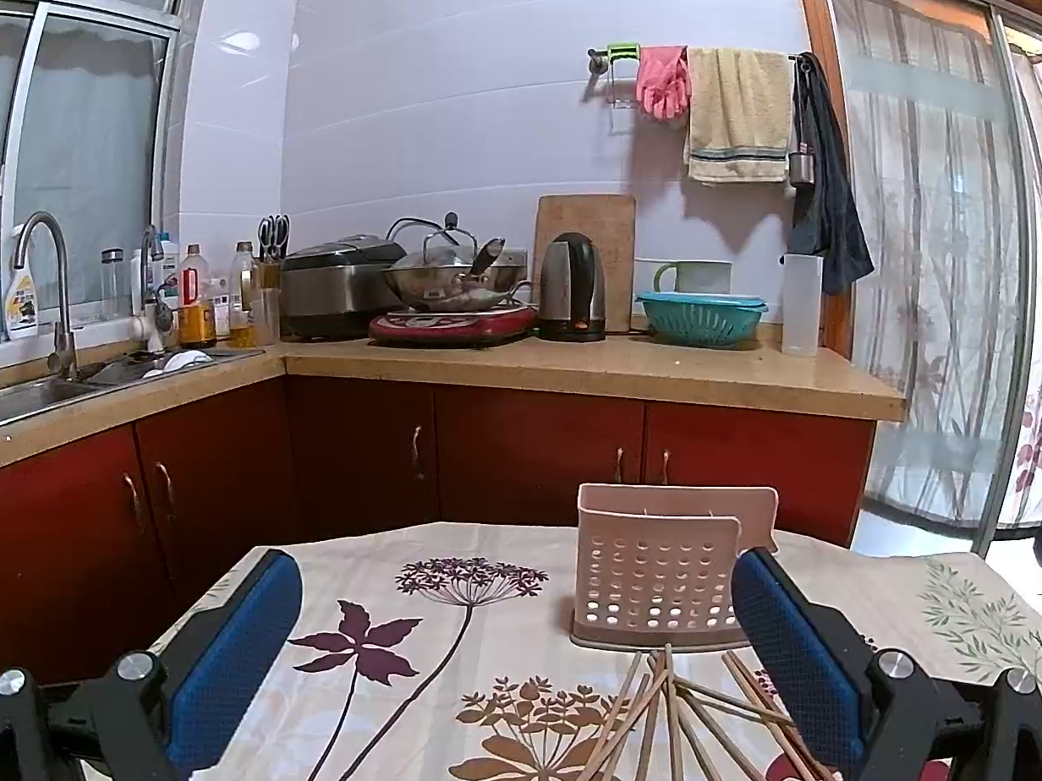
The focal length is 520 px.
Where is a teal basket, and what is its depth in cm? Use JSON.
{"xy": [685, 319], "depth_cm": 102.2}
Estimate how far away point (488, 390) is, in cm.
86.9
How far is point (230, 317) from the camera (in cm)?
116.6
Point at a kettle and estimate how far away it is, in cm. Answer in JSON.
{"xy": [572, 312], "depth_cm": 107.2}
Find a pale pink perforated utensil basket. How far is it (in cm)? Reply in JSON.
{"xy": [656, 548], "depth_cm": 41.6}
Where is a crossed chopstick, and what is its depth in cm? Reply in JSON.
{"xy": [685, 697], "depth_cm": 37.7}
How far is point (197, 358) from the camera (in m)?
0.93
